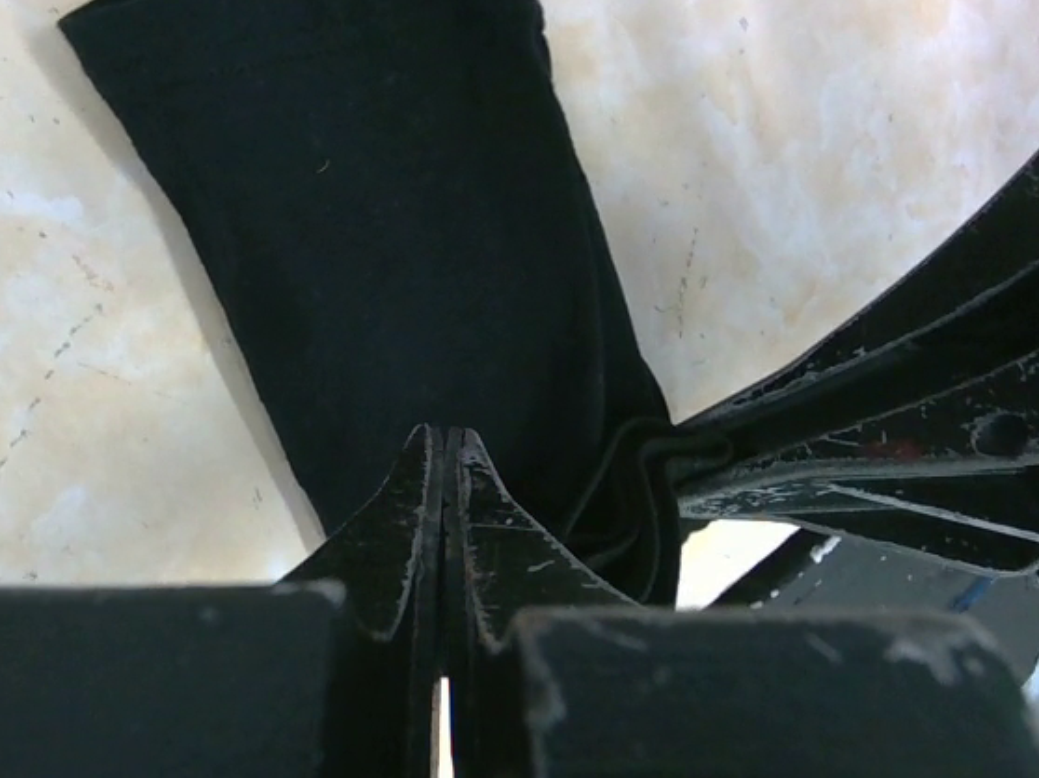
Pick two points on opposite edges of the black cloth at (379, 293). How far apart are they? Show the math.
Actual span ≈ 9.5 cm
Endpoints: (247, 363), (587, 185)
Span in pixels = √((587 - 247)² + (363 - 185)²) = 384 px
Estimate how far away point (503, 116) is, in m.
0.19
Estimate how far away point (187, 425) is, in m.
0.18
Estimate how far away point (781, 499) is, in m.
0.19
